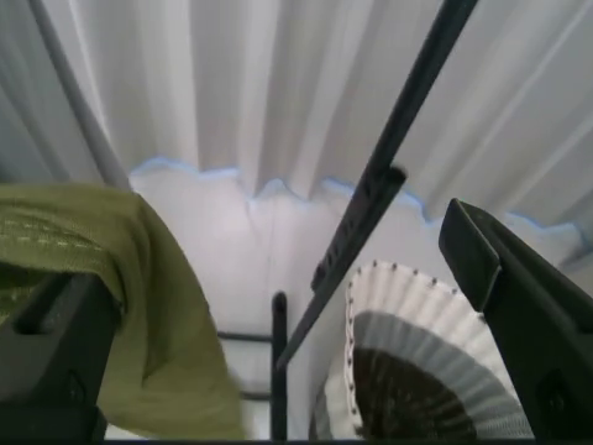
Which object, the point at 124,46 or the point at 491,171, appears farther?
the point at 491,171

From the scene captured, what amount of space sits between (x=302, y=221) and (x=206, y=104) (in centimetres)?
45.3

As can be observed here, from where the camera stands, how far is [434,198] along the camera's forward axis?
1.327 metres

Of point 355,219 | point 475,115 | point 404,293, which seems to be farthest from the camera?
point 475,115

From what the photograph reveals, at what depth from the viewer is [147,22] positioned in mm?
918

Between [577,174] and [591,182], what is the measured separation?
0.226 feet

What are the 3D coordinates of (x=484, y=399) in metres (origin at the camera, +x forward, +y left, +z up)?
(0.791, -0.361, -0.342)

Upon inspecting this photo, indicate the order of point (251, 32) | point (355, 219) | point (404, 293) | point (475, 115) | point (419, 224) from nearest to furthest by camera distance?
point (355, 219) < point (404, 293) < point (251, 32) < point (475, 115) < point (419, 224)

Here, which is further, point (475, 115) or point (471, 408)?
point (475, 115)

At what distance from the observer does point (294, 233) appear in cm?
122.6

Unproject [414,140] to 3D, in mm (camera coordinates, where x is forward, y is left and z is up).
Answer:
(1155, -330, 233)

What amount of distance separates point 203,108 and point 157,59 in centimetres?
16.9

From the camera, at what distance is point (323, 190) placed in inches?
52.96

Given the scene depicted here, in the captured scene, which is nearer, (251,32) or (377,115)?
(251,32)

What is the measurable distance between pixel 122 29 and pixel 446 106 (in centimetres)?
82.9

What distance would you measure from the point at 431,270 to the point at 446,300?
590 millimetres

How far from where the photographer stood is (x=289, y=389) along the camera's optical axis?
3.182 feet

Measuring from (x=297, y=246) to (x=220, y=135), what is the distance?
407mm

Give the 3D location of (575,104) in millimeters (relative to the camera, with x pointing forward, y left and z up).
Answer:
(997, -663, 282)

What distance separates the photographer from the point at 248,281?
1.105m

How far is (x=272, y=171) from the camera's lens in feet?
3.984

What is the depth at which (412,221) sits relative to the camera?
1.362 metres

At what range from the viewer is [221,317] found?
1036mm
